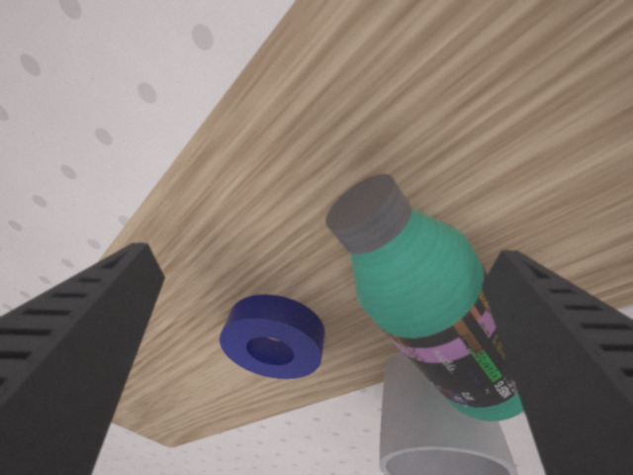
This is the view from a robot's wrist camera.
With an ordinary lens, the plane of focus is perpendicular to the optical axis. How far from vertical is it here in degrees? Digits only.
52

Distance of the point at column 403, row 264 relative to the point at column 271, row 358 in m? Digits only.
0.143

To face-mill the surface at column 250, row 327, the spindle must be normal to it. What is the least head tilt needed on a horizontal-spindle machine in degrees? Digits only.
90

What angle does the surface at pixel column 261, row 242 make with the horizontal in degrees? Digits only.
0

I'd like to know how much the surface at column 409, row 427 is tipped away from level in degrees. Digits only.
86

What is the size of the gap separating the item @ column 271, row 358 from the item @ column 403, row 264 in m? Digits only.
0.052

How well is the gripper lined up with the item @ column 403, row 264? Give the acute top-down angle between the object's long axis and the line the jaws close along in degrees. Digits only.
52

